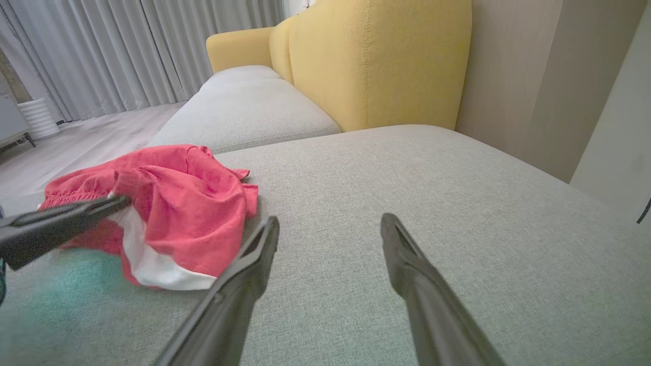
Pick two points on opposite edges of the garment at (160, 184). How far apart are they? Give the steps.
Real size ≈ 12.9 cm
Edge pixels: (121, 256), (183, 145)
Apparent size = √((183 - 121)² + (256 - 145)²) = 127 px
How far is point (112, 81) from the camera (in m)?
2.967
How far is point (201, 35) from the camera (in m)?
2.996
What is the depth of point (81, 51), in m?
2.735
